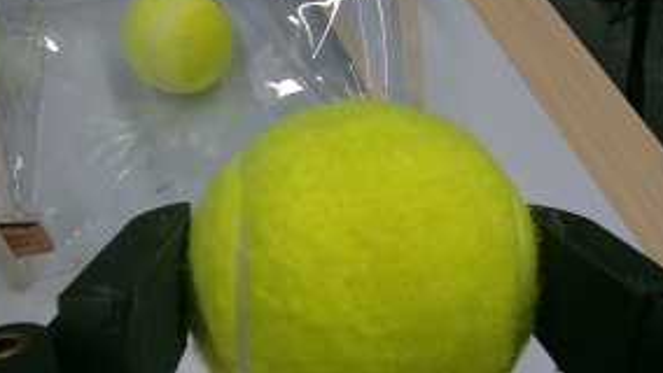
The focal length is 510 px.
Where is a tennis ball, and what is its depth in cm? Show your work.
Location: (176, 29)
Opposite edges: (122, 36), (232, 36)
Apparent size = 232 - 122 = 110 px
Actual size ≈ 6.3 cm
Depth = focal length · actual size / apparent size = 510 · 6.3 / 110 = 29.2 cm
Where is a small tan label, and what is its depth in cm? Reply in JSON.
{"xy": [24, 234], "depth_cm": 23.6}
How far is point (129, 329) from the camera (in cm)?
6.7
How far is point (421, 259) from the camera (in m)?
0.072
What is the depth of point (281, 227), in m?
0.075
